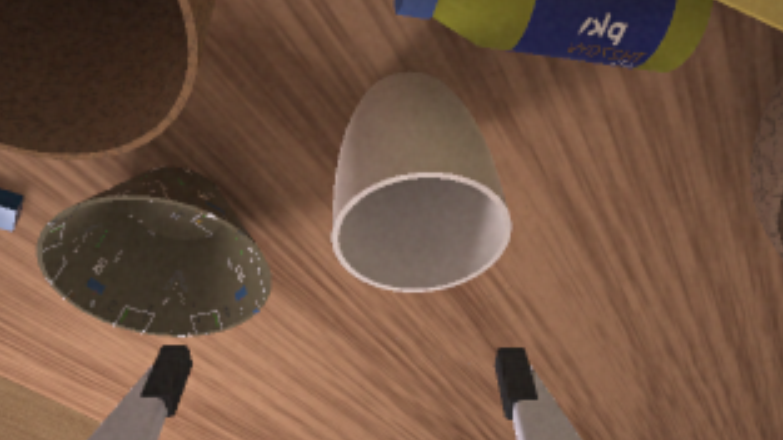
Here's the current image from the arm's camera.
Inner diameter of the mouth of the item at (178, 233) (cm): 11.2
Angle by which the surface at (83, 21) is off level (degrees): 88
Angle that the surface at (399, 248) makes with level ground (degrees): 88
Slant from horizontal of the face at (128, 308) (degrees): 60
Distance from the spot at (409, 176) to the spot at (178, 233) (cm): 19.1
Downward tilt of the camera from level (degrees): 43
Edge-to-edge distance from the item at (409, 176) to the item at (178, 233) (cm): 4.9
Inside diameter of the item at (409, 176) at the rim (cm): 7.0
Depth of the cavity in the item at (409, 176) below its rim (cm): 8.1
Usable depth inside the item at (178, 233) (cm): 5.0
